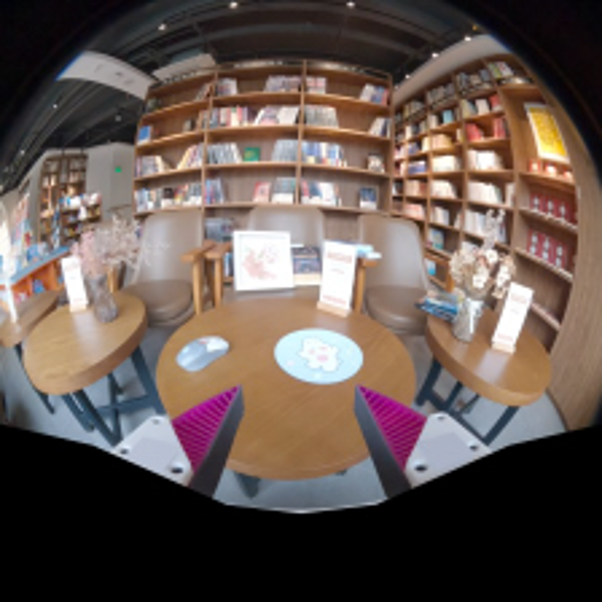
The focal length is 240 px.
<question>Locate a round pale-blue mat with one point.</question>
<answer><318, 361></answer>
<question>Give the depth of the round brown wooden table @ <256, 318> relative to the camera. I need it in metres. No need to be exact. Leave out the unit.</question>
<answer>0.7</answer>
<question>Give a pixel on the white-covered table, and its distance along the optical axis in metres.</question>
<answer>Can't see any white-covered table</answer>
